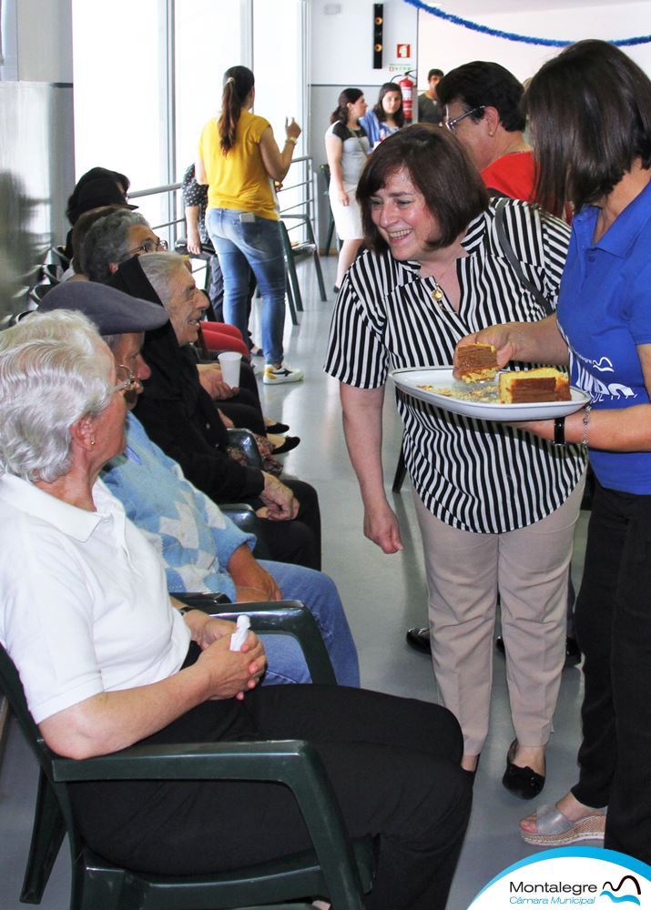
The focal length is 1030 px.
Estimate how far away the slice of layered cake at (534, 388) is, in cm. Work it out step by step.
Edge pixels: (497, 388), (569, 383)
Physical size: about 12.0 cm
Size in pixels = sqrt((569 - 497)^2 + (388 - 383)^2) = 72 px
Distance = focal length * physical size / size in pixels = 1030 * 12.0 / 72 = 171.7 cm
